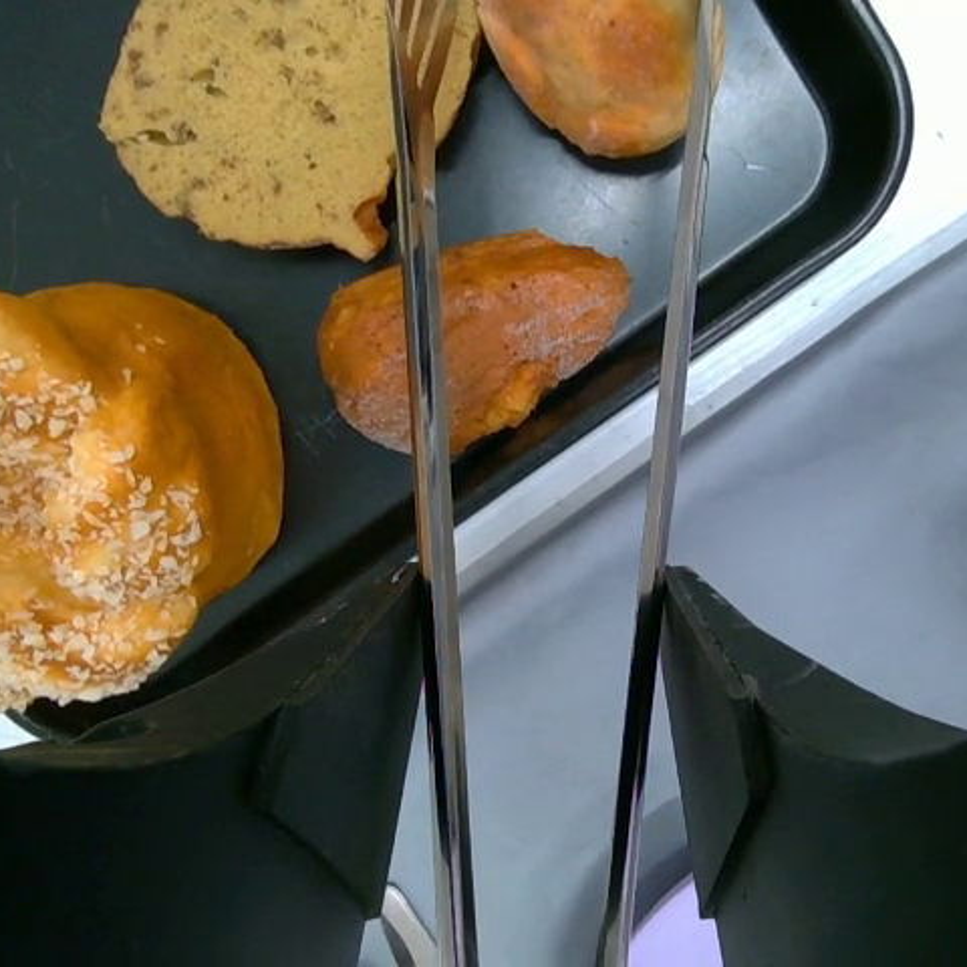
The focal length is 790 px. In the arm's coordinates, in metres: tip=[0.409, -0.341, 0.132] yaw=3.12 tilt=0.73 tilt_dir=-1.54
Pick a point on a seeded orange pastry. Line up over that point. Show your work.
Seeded orange pastry: at (601, 69)
Going straight down, the gripper lands at: (567, 490)
Offset right in the image ≈ 0.012 m
Offset up in the image ≈ 0.112 m
Image right, in the arm's axes = (cos(yaw), sin(yaw)) = (cos(3.12), sin(3.12)) = (-1.000, 0.022)
Image up, in the arm's axes = (-sin(yaw), cos(yaw)) = (-0.022, -1.000)
Move = offset right * image right + offset up * image up = 0.012 * (-1.000, 0.022) + 0.112 * (-0.022, -1.000) = (-0.014, -0.112) m
New position = tip + move = (0.409, -0.341) + (-0.014, -0.112) = (0.395, -0.453) m
Distance to move = sqrt((-0.014)^2 + (-0.112)^2) = 0.113 m
Lined up already (within 0.02 m)? 0.113 >= 0.02, so no
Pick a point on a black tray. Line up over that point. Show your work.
Black tray: at (29, 202)
Going straight down, the gripper lands at: (567, 490)
Offset right in the image ≈ -0.171 m
Offset up in the image ≈ 0.092 m
Image right, in the arm's axes = (cos(yaw), sin(yaw)) = (cos(3.12), sin(3.12)) = (-1.000, 0.022)
Image up, in the arm's axes = (-sin(yaw), cos(yaw)) = (-0.022, -1.000)
Move = offset right * image right + offset up * image up = -0.171 * (-1.000, 0.022) + 0.092 * (-0.022, -1.000) = (0.169, -0.096) m
New position = tip + move = (0.409, -0.341) + (0.169, -0.096) = (0.578, -0.437) m
Distance to move = sqrt(0.169^2 + (-0.096)^2) = 0.194 m
Lined up already (within 0.02 m)? 0.194 >= 0.02, so no
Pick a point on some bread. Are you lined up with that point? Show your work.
Bread: at (101, 448)
Going straight down, the gripper lands at: (567, 490)
Offset right in the image ≈ -0.103 m
Offset up in the image ≈ 0.022 m
Image right, in the arm's axes = (cos(yaw), sin(yaw)) = (cos(3.12), sin(3.12)) = (-1.000, 0.022)
Image up, in the arm's axes = (-sin(yaw), cos(yaw)) = (-0.022, -1.000)
Move = offset right * image right + offset up * image up = -0.103 * (-1.000, 0.022) + 0.022 * (-0.022, -1.000) = (0.103, -0.024) m
New position = tip + move = (0.409, -0.341) + (0.103, -0.024) = (0.512, -0.365) m
Distance to move = sqrt(0.103^2 + (-0.024)^2) = 0.106 m
Lined up (within 0.02 m)? 0.106 >= 0.02, so no
